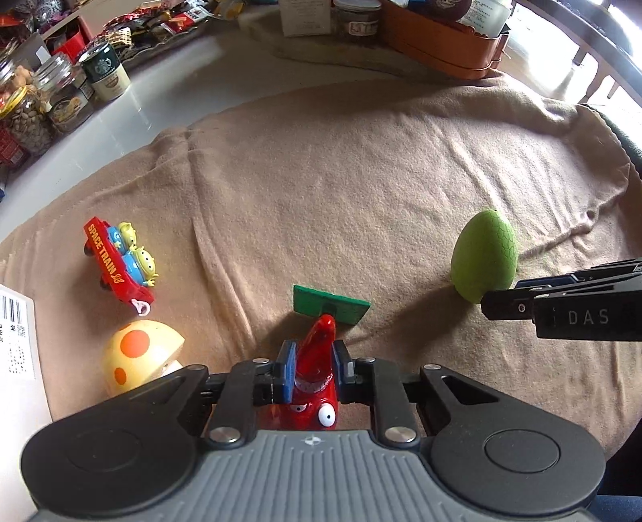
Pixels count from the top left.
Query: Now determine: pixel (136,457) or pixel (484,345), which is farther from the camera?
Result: pixel (484,345)
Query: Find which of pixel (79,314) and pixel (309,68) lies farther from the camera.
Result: pixel (309,68)
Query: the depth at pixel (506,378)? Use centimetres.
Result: 18.8 cm
